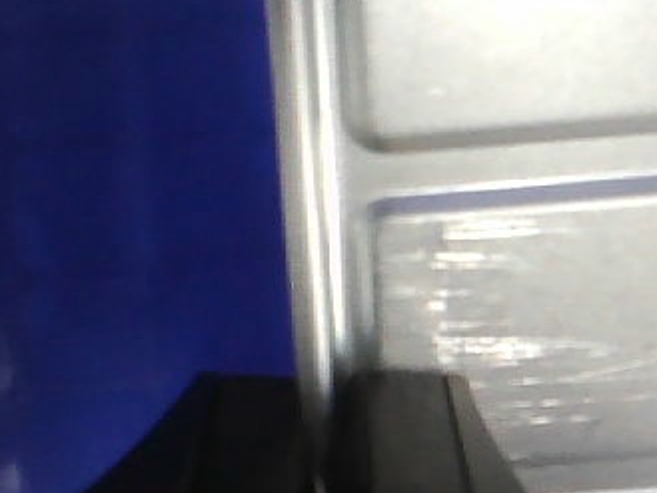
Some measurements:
* **depth to the surface at <620, 454>:** 13.6 centimetres
* **the surface at <220, 232> depth (from camera):** 25.6 centimetres
* **farther object (the surface at <590, 220> | the surface at <68, 360>):** the surface at <68, 360>
* **farther of the surface at <134, 376> and the surface at <476, 266>:** the surface at <134, 376>
* **lens-to-surface at <314, 184> distance:** 11.3 centimetres
* **the surface at <590, 220> ↔ the surface at <134, 376> distance:** 16.0 centimetres
* **the surface at <220, 232> to the surface at <68, 360> straight line:** 5.2 centimetres
